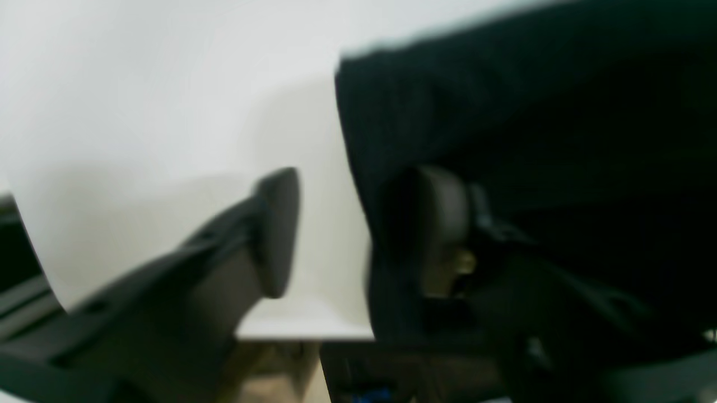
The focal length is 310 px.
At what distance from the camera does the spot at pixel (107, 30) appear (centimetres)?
18.9 centimetres
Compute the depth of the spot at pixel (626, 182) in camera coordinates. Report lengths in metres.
0.127 metres
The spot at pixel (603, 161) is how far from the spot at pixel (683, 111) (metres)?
0.042 metres
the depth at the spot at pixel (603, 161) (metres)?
0.128 metres
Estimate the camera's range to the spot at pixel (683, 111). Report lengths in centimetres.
12.8 centimetres
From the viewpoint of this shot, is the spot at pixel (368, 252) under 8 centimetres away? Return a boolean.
False
